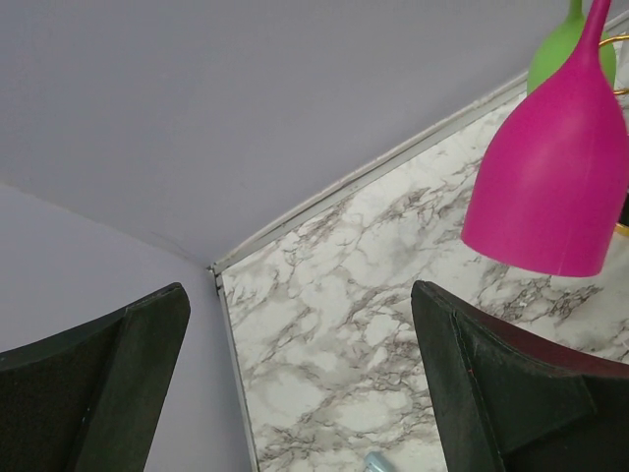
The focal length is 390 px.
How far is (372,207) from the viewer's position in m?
0.681

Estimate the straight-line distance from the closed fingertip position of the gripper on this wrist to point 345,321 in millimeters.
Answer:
490

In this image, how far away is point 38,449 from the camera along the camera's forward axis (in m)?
0.069

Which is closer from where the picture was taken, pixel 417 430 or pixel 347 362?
pixel 417 430

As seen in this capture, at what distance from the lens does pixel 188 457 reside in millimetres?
552

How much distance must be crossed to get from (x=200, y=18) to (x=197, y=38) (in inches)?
0.98

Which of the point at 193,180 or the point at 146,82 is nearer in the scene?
the point at 146,82

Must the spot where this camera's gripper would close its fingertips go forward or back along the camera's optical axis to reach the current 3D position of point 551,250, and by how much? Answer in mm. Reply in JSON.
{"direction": "forward", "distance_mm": 55}

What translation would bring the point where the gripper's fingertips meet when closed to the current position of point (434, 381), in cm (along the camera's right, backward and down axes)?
(4.4, 2.7, 2.6)

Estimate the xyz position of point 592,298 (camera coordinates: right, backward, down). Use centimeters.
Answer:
(34.3, -47.7, 7.2)

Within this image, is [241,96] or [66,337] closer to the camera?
[66,337]

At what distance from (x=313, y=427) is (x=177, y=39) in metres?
0.561

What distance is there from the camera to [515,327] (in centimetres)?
9.6

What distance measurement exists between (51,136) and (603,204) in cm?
59.7

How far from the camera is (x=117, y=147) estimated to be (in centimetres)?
54.7

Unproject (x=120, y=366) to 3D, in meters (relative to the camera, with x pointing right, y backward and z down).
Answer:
(-0.050, -0.096, 0.031)

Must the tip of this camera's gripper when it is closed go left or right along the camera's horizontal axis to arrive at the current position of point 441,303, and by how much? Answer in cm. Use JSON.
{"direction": "right", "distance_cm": 4.5}

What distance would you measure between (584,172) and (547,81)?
0.184ft

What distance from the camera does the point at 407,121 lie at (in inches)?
26.38

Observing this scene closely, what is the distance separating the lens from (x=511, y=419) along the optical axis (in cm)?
7.5

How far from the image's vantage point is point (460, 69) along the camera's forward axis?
61.1cm

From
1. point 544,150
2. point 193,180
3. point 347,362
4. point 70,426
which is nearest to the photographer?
point 70,426

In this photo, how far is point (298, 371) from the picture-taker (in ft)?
2.066

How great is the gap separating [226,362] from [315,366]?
19.5cm

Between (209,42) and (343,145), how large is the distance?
282mm

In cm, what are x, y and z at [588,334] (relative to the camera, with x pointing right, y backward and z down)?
(33.0, -46.5, 11.4)

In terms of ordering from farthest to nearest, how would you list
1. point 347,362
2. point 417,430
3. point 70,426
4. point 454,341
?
point 347,362
point 417,430
point 454,341
point 70,426
